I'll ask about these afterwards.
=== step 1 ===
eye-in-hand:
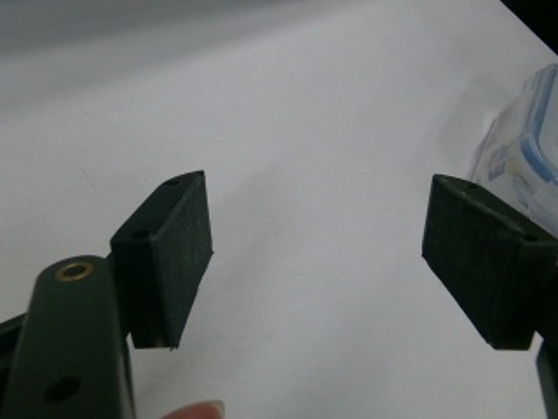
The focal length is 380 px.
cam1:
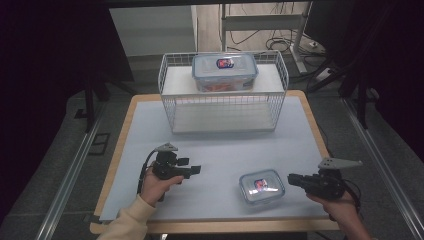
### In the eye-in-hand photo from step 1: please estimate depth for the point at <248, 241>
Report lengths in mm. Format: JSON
{"result_mm": 163}

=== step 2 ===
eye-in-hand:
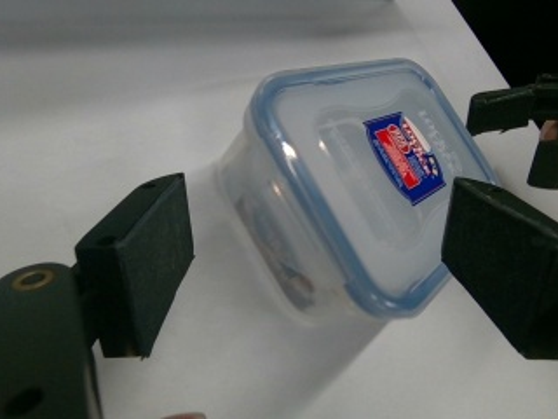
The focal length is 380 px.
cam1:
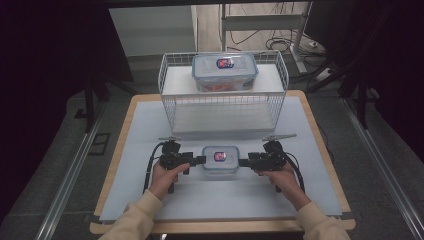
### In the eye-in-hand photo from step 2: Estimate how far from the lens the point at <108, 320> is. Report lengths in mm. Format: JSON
{"result_mm": 75}

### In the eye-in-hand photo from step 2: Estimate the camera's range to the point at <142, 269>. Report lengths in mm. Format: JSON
{"result_mm": 78}

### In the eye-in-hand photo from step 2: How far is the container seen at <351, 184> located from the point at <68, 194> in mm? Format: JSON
{"result_mm": 94}

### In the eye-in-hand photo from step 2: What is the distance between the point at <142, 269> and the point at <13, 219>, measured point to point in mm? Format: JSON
{"result_mm": 66}

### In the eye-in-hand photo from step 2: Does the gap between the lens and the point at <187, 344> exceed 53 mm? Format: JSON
{"result": true}

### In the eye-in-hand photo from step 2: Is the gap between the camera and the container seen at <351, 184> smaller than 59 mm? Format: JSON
{"result": false}

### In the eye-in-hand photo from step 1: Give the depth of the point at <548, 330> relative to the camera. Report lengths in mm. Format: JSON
{"result_mm": 71}

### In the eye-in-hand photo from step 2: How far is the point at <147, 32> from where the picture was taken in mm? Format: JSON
{"result_mm": 175}

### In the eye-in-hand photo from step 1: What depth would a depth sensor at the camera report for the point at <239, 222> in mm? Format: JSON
{"result_mm": 166}

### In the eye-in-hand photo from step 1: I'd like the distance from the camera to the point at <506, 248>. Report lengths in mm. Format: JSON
{"result_mm": 76}

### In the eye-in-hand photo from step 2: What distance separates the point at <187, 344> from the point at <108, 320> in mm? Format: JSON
{"result_mm": 58}

